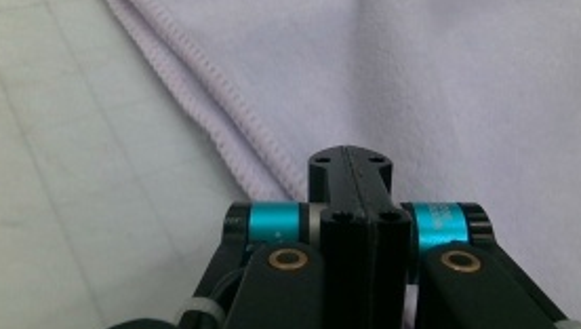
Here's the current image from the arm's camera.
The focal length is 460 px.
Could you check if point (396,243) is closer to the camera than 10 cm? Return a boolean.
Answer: true
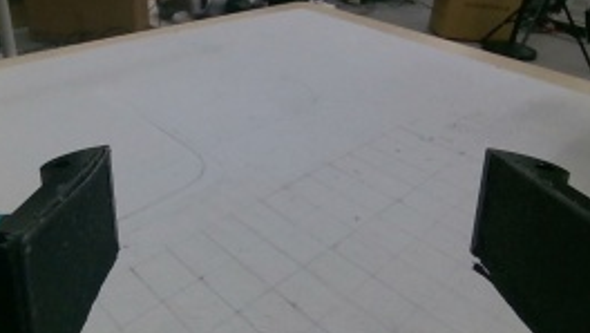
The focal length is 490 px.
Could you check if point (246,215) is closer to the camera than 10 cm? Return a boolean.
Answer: false
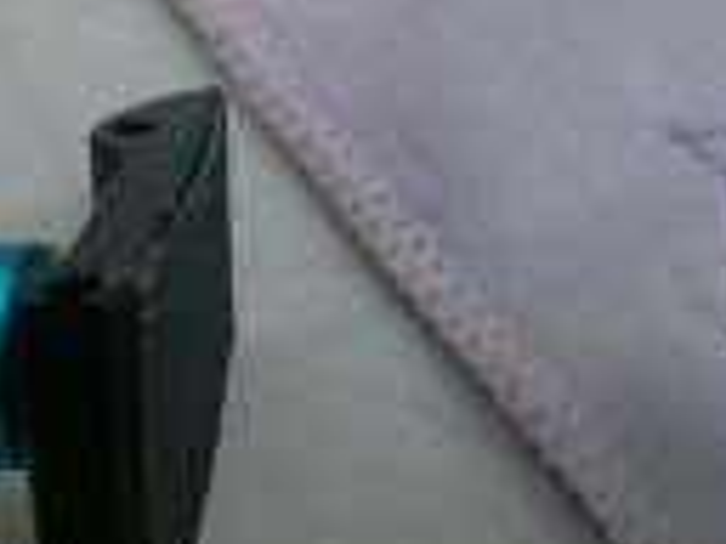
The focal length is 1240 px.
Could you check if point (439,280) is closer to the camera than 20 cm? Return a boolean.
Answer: true
